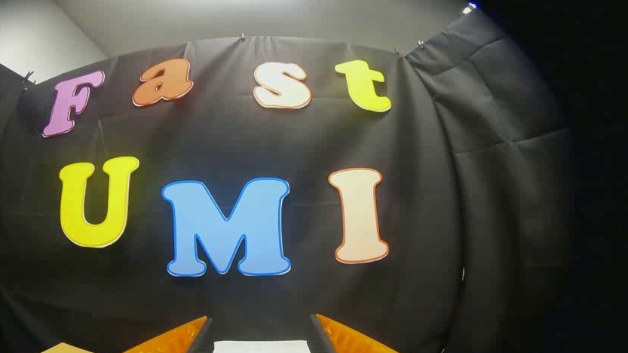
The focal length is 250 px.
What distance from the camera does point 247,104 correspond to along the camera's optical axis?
2.286 feet

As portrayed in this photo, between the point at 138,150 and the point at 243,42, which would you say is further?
the point at 243,42

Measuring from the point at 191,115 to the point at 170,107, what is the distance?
0.082m

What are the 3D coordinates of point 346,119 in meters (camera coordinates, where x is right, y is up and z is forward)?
(0.111, 0.214, 0.770)

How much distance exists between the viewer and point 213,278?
0.528 metres

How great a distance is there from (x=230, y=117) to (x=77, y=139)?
0.525m

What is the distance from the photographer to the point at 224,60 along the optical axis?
727 mm

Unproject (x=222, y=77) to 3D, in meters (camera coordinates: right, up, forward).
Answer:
(-0.277, 0.388, 0.704)

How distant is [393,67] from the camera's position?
3.065ft

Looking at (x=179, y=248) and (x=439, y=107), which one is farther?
(x=439, y=107)

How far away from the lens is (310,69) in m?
0.805

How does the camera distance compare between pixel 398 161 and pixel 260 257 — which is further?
pixel 398 161

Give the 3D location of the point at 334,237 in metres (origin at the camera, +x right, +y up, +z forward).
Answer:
(0.060, -0.188, 0.644)

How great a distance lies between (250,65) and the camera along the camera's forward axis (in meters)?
0.749

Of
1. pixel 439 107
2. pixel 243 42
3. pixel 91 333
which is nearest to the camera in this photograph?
pixel 91 333

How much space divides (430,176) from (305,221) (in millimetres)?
476

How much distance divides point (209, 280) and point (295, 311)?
25.6 centimetres

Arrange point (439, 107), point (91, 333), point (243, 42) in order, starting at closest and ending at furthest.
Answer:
point (91, 333), point (243, 42), point (439, 107)

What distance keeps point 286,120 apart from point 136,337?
876mm

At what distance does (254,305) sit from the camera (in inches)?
21.07

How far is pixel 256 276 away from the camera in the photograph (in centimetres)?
56.0

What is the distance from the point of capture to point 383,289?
637 millimetres

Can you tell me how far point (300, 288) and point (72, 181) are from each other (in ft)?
2.556
